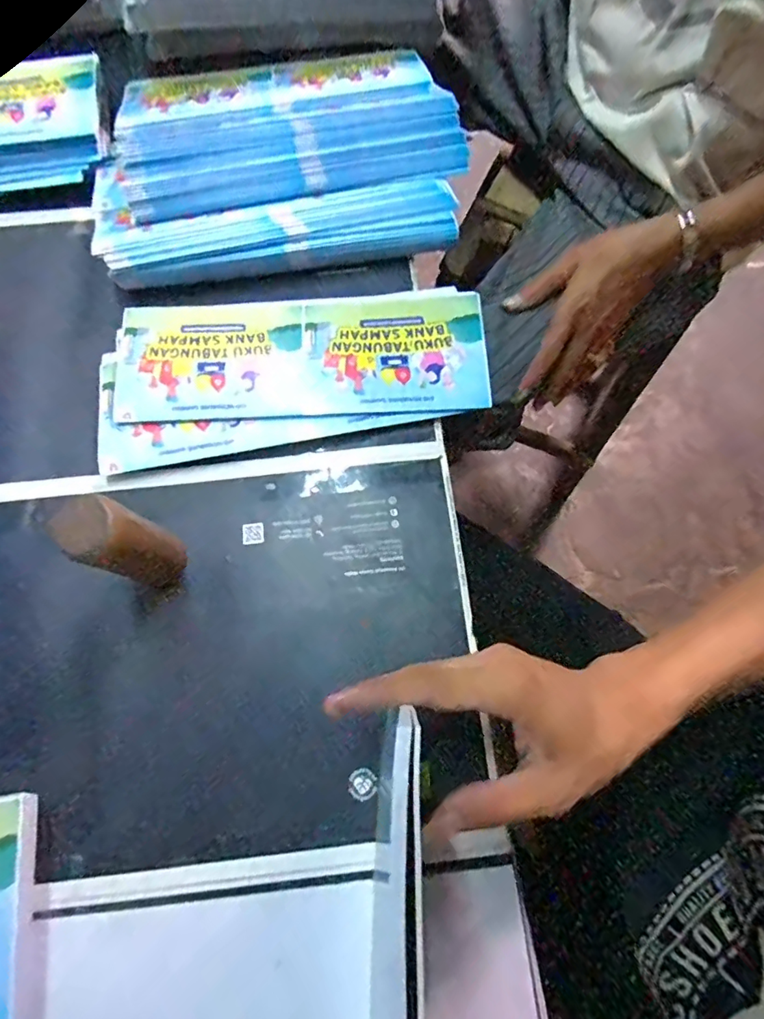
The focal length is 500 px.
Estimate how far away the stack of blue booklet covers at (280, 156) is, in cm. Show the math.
Edges: (94, 190), (468, 147)
Real size ≈ 35.0 cm
Size in the image = √((468 - 94)² + (190 - 147)²) = 376 px
Distance = focal length · real size / size in the image = 500 · 35.0 / 376 = 46.5 cm
